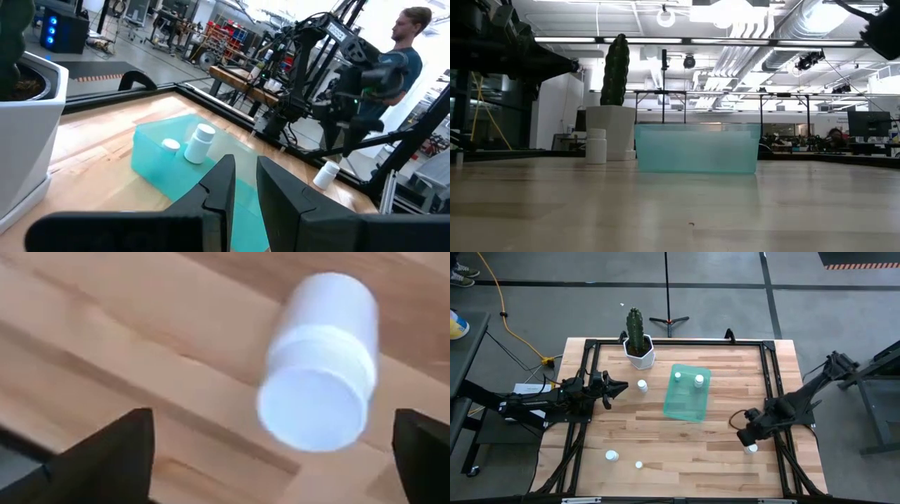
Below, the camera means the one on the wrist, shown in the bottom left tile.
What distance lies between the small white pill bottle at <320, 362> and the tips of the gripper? 3.4 cm
